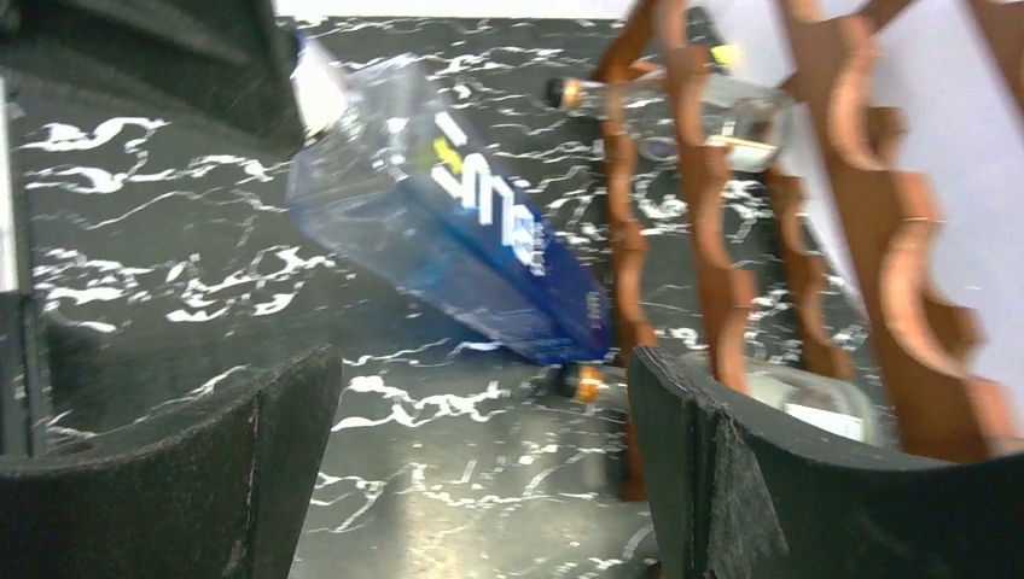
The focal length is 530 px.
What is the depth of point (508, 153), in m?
0.498
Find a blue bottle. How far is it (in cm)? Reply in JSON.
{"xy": [403, 198], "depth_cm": 17.8}
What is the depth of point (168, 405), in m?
0.335
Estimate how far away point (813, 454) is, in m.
0.071
